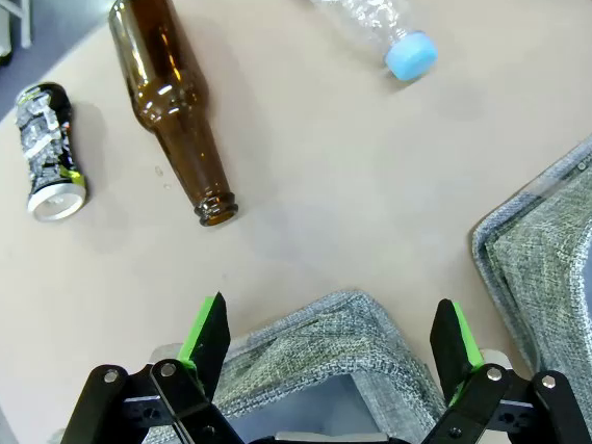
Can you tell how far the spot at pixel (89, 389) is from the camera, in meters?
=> It's roughly 0.084 meters from the lens.
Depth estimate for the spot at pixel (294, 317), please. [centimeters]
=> Approximately 23.7 centimeters.
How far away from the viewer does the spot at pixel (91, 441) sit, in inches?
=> About 2.7 inches from the camera.
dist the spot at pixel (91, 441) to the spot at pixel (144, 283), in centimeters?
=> Approximately 20.7 centimeters.
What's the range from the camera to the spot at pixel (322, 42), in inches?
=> Roughly 9.9 inches from the viewpoint.
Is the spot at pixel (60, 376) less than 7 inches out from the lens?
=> no
